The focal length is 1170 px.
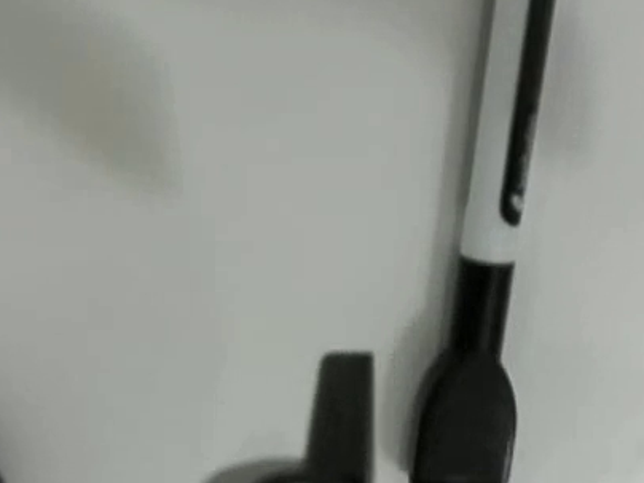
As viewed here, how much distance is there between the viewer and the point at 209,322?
0.714ft

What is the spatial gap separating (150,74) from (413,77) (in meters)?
0.046

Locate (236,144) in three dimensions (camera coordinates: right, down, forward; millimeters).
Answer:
(-15, -17, 209)

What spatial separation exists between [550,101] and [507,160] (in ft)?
0.044

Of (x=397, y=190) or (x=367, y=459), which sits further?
(x=397, y=190)

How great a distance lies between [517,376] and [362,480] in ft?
0.337

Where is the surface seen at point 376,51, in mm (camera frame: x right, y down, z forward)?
(10, -33, 207)

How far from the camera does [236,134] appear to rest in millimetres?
209

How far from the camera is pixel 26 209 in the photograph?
21.0 cm

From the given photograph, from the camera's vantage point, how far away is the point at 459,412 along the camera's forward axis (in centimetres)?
22.1

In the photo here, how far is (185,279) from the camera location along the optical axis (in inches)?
8.47

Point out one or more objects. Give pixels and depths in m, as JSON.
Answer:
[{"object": "marker", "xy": [514, 62], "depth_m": 0.207}]

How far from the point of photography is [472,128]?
21.3 centimetres

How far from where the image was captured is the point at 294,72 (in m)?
0.207

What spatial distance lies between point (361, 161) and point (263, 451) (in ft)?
0.195

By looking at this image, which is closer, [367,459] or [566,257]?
[367,459]

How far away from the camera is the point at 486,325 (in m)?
0.217
